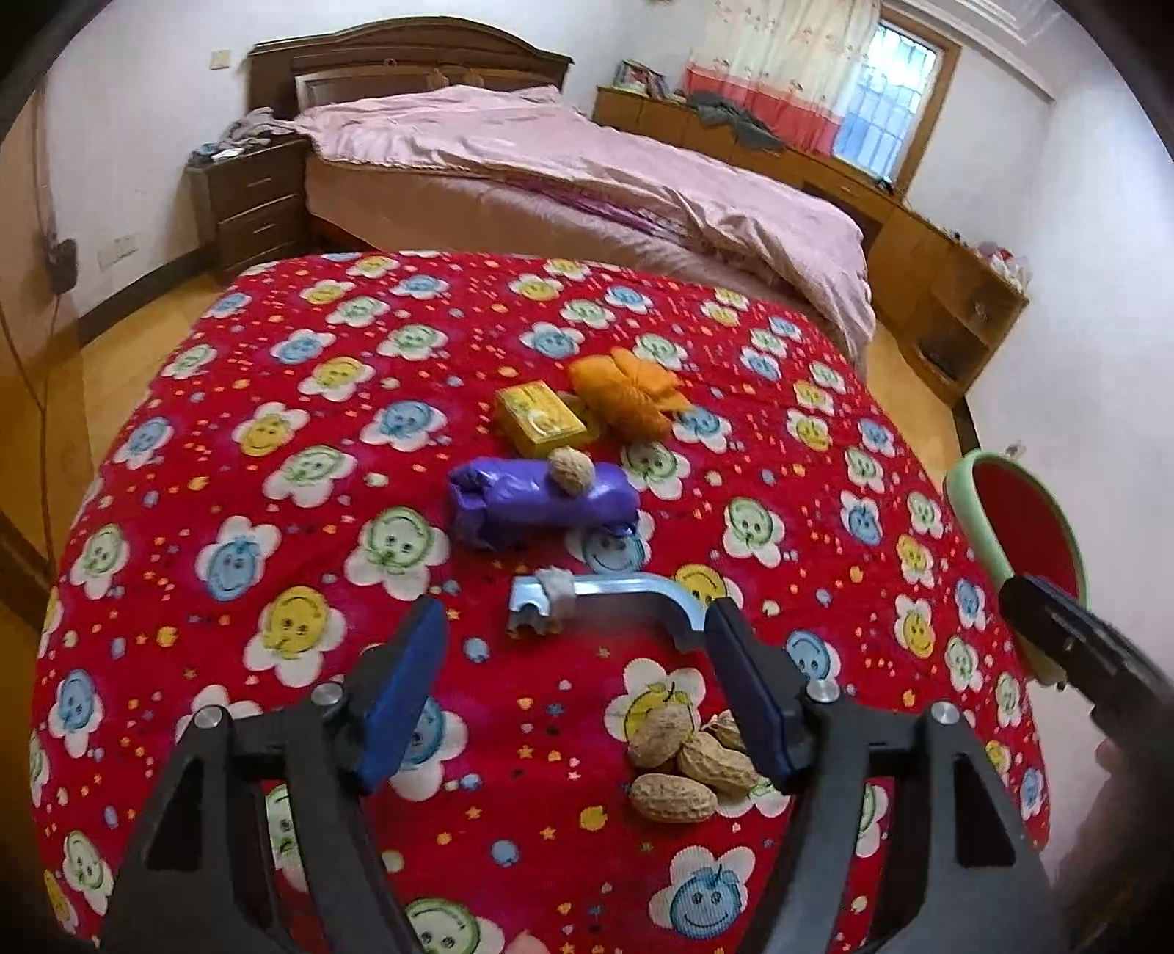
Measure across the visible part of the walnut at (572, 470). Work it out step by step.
Physical span ≈ 1.9 cm
Opposite edges: (552, 450), (589, 487)
Apparent span = sqrt((589 - 552)^2 + (487 - 450)^2) = 52 px
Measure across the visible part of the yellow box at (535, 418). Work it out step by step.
Physical span ≈ 3.1 cm
Opposite edges: (504, 430), (567, 407)
Apparent span = sqrt((567 - 504)^2 + (430 - 407)^2) = 67 px
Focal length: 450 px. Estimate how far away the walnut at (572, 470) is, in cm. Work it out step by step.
Distance = focal length * physical span / apparent span = 450 * 1.9 / 52 = 16.4 cm
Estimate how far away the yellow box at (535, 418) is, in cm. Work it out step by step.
Distance = focal length * physical span / apparent span = 450 * 3.1 / 67 = 20.8 cm
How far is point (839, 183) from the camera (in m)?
2.061
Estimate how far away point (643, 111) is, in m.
2.432
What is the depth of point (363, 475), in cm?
17.8
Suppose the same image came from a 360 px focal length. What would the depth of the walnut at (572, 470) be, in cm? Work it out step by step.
Distance = focal length * physical span / apparent span = 360 * 1.9 / 52 = 13.2 cm
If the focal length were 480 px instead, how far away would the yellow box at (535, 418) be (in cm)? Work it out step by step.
Distance = focal length * physical span / apparent span = 480 * 3.1 / 67 = 22.2 cm
